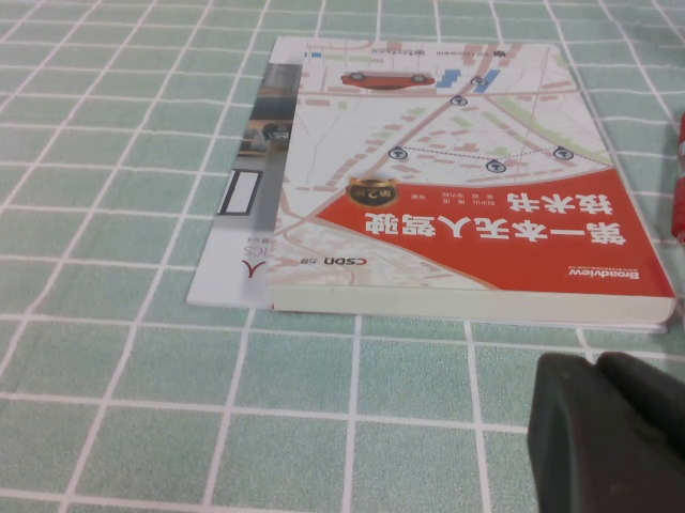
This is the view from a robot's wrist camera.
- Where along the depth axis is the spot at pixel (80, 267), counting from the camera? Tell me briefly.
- About 34.2 cm.
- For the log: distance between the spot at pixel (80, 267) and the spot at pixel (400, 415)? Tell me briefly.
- Around 18.7 cm.
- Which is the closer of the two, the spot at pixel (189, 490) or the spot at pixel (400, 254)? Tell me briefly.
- Closer: the spot at pixel (189, 490)
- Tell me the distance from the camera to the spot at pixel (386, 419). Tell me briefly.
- About 26.5 cm from the camera.
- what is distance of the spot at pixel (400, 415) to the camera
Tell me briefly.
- About 26.6 cm.
